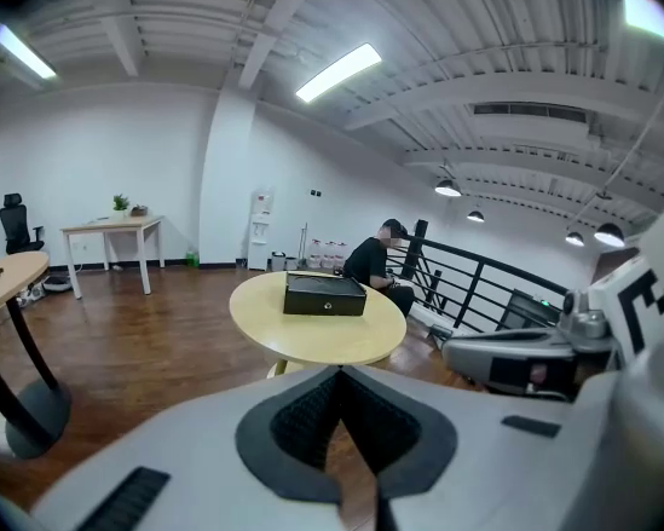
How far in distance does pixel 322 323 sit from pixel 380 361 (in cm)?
112.3

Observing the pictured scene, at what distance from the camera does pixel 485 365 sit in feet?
0.328

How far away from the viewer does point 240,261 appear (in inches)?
111.01

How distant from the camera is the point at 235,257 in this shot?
2.649 m

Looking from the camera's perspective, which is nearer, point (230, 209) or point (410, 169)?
point (230, 209)

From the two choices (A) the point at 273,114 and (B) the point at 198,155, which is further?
(A) the point at 273,114

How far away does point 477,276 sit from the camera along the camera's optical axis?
161.4 centimetres

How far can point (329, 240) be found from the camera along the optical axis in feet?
11.862

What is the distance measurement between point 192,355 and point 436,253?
19.435 feet

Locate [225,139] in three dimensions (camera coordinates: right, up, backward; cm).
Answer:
(-143.1, 170.2, -201.8)

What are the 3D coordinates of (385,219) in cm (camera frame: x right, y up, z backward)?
(126.4, 110.8, -421.7)

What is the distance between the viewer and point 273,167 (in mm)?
2655

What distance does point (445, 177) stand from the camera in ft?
15.058

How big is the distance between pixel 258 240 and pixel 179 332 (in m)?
1.724

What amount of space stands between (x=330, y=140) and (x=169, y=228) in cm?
295.6

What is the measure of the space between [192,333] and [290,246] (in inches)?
87.83

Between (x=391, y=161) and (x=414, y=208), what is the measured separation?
1.508 metres

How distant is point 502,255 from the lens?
4.222 m

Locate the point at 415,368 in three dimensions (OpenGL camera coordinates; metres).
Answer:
(0.678, -0.836, -1.279)

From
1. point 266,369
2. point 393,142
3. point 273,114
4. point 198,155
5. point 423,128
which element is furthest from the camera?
point 393,142

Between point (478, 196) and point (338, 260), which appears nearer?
point (338, 260)

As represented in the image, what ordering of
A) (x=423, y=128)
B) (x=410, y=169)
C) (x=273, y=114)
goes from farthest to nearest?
(x=410, y=169) > (x=423, y=128) > (x=273, y=114)

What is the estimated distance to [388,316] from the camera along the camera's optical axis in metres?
0.594
